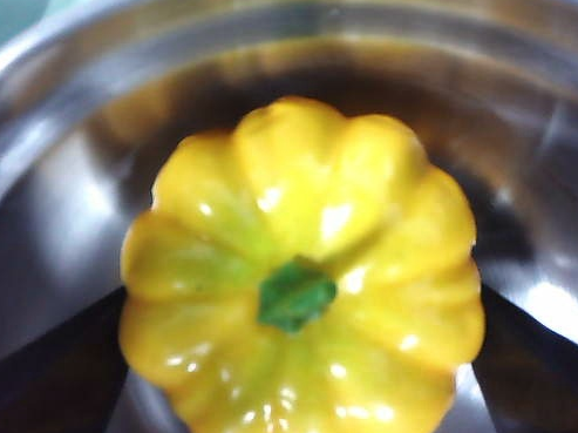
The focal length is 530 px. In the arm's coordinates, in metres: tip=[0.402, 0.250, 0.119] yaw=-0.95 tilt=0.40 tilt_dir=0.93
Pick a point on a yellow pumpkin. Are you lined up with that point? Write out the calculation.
Yellow pumpkin: pixel (303, 281)
Where the gripper would land: (303, 300)
Error right in the picture: about 0.003 m
Error up in the picture: about 0.009 m
Picture right, in the arm's axes = (cos(yaw), sin(yaw)) = (cos(-0.95), sin(-0.95)) = (0.582, -0.813)
Picture up, in the arm's axes = (-sin(yaw), cos(yaw)) = (0.813, 0.582)
Move = error right * picture right + error up * picture up = 0.003 * (0.582, -0.813) + 0.009 * (0.813, 0.582) = (0.009, 0.003) m
Goal = tip + move = (0.402, 0.250) + (0.009, 0.003) = (0.411, 0.253) m
Length of the move = sqrt(0.009^2 + 0.003^2) = 0.009 m
Lined up (within 0.02 m)? 0.009 < 0.02, so yes
